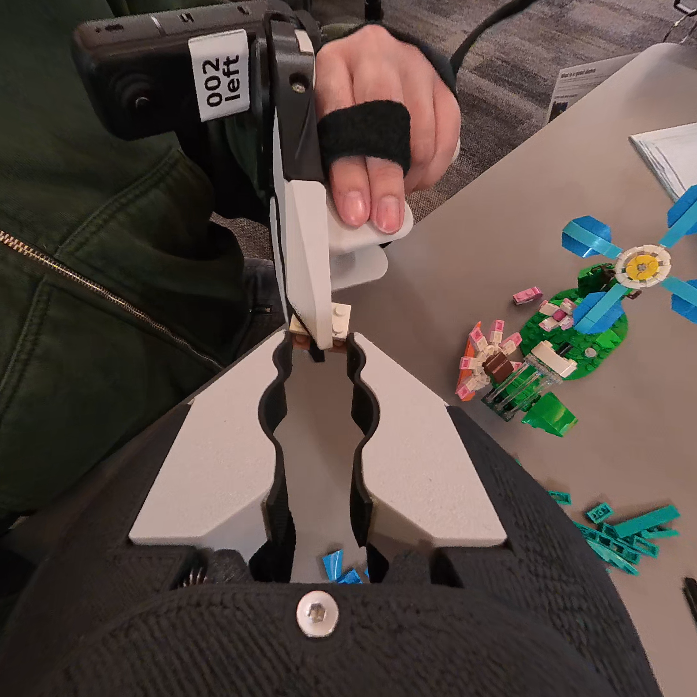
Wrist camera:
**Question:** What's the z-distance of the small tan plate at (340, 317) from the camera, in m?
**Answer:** 0.151 m

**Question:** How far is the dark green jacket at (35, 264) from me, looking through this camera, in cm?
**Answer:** 20.9 cm

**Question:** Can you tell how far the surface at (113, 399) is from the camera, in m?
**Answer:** 0.267 m

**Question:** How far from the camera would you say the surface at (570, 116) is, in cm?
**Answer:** 44.4 cm

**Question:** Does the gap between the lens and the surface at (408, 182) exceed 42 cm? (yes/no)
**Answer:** no

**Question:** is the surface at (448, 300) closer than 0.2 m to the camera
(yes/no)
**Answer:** no

